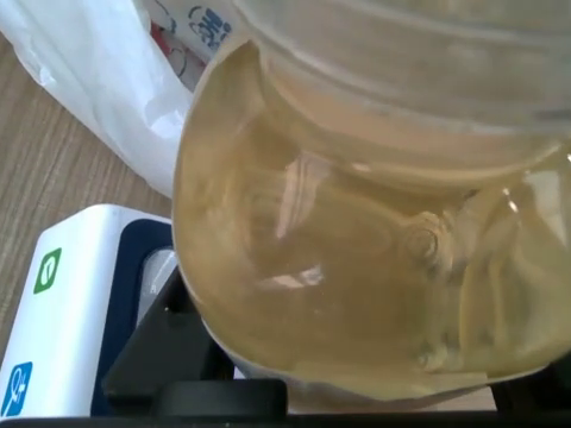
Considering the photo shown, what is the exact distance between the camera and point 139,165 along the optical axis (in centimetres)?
21.1

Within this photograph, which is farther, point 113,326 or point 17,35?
point 17,35

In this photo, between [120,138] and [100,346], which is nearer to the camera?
[100,346]

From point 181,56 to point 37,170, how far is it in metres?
0.149

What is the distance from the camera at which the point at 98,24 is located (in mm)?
177

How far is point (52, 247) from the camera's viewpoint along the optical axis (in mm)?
174

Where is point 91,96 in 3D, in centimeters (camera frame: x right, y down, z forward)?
(-9.8, -5.9, 20.1)

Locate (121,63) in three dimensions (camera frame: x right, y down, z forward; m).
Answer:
(-0.072, -0.066, 0.175)

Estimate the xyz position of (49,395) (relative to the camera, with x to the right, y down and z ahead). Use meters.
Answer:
(-0.078, 0.060, 0.133)

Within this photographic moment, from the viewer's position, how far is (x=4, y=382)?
0.153m

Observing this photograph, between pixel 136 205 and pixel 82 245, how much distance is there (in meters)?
0.078

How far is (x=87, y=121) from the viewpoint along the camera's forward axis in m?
0.211

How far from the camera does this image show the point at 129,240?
0.165 m

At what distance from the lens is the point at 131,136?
7.67 inches

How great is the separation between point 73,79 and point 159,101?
5.7 cm

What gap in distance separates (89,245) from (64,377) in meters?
0.050

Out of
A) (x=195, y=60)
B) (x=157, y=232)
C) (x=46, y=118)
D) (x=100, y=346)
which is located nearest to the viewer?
(x=100, y=346)

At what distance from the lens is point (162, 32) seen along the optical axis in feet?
0.971

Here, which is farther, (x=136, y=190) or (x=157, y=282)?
(x=136, y=190)

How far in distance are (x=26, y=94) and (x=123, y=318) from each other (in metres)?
0.141

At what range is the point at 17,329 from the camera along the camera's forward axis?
0.533 feet

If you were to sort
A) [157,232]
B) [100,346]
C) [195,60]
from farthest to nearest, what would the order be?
1. [195,60]
2. [157,232]
3. [100,346]

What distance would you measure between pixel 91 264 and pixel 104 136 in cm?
9.1
